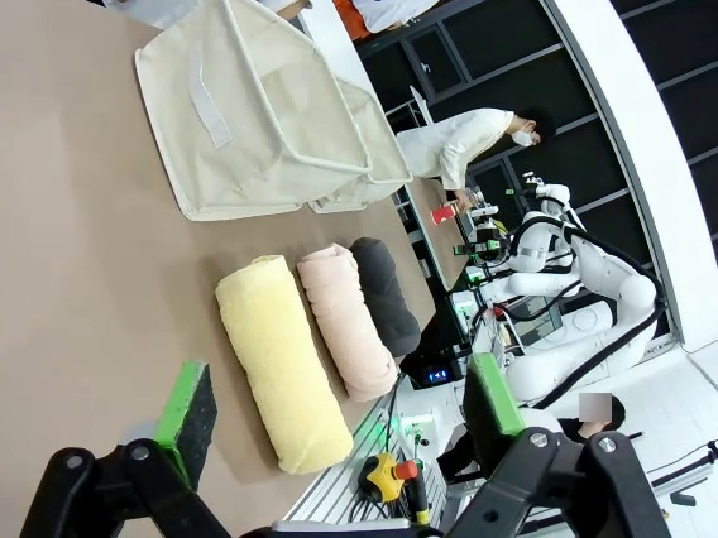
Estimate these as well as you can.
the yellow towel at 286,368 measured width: 7.5 cm.
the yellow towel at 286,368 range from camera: 42.3 cm.
